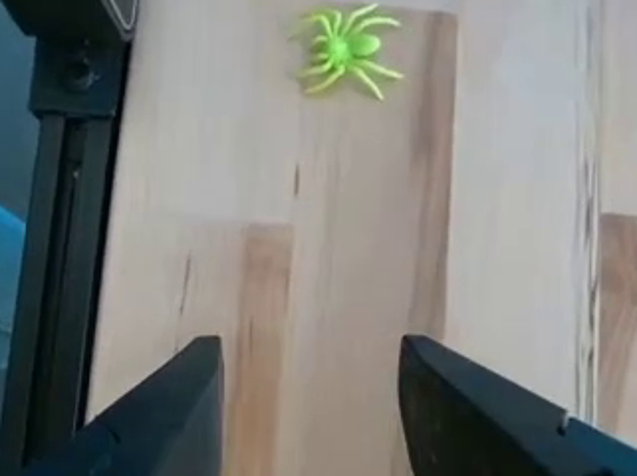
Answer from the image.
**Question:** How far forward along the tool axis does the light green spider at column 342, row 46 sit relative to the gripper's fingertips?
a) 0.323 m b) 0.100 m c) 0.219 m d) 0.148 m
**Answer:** b

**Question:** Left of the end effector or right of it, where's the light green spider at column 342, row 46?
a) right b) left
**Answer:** a

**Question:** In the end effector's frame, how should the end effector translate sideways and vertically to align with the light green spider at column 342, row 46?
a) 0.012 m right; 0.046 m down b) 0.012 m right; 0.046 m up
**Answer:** b

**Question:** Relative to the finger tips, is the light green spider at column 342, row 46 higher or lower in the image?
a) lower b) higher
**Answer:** b

